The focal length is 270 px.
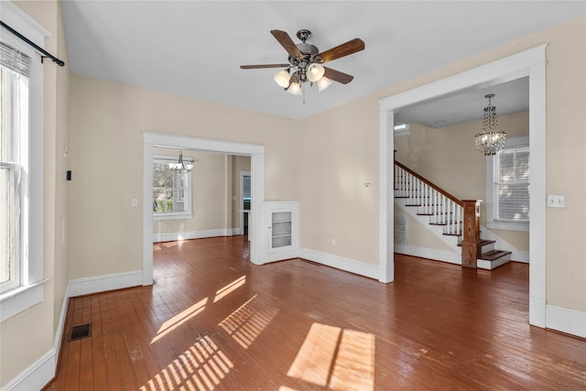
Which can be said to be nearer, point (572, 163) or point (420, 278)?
point (572, 163)

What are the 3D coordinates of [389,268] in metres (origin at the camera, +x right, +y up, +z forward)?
(1.47, -1.12, 4.18)

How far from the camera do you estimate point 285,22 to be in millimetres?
2580

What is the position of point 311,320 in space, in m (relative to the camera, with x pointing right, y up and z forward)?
(0.20, -1.33, 2.91)

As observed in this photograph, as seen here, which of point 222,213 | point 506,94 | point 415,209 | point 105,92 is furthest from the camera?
point 222,213

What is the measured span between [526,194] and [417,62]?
13.7 feet

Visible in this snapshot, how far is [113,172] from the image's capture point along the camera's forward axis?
385 cm

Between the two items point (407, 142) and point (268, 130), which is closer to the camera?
point (268, 130)

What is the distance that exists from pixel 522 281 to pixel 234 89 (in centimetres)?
530

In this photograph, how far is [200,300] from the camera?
3.47 m

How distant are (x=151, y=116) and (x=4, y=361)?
3357mm

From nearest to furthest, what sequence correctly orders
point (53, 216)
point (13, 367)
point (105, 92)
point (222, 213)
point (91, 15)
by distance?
point (13, 367), point (53, 216), point (91, 15), point (105, 92), point (222, 213)

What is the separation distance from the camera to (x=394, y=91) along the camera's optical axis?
400 centimetres

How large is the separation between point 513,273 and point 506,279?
53 centimetres

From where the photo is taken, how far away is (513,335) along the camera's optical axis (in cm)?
257

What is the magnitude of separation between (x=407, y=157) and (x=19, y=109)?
7194mm

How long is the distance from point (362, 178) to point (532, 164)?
219 centimetres

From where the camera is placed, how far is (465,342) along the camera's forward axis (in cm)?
246

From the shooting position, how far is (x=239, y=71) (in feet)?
11.8

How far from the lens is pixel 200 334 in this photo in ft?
8.61

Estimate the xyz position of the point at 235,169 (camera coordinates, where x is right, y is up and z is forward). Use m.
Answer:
(-1.91, 0.85, 9.11)

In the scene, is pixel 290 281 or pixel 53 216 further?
pixel 290 281

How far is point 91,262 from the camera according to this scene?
3.68 metres
